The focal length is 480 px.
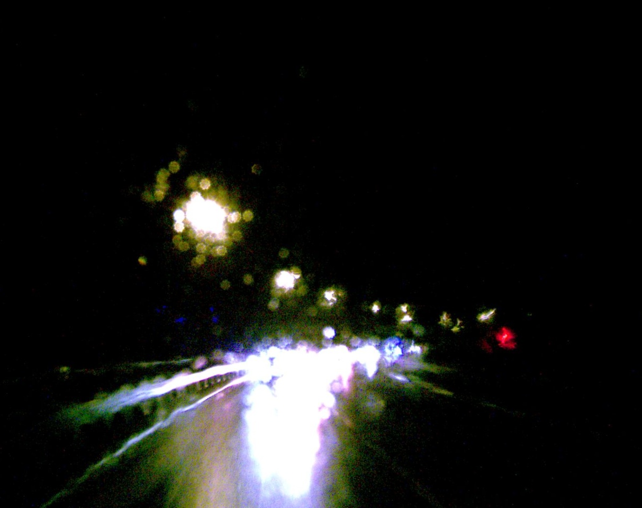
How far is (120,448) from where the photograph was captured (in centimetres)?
702

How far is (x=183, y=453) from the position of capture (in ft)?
23.1

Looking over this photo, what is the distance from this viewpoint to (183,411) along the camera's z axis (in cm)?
1165

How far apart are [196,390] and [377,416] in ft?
27.5

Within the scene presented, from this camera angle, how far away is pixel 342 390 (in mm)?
17675

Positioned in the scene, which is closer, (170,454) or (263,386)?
(170,454)

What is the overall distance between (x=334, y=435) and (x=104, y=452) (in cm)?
409

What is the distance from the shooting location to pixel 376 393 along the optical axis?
16.5 m

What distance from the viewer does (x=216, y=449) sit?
24.2 ft

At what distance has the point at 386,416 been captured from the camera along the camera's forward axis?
10924mm

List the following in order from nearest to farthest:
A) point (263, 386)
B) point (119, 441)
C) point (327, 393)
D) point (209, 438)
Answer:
point (119, 441)
point (209, 438)
point (327, 393)
point (263, 386)

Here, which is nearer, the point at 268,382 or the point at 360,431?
the point at 360,431

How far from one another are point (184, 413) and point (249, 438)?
388cm

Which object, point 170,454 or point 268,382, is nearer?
point 170,454

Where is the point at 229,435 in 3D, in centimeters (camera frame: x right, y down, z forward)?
(-168, 338, 862)

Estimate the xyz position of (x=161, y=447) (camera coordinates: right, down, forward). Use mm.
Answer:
(-2632, 3183, 7416)

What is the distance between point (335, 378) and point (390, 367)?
982cm

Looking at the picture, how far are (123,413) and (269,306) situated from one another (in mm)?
43304

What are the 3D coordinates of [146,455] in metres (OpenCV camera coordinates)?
(-2.68, 3.07, 6.82)

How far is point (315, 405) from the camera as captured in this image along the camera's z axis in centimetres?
1308

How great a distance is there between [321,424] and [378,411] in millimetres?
2665

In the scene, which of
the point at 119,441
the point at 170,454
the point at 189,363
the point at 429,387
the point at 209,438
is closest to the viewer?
the point at 170,454

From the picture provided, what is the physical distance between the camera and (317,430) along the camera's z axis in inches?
366
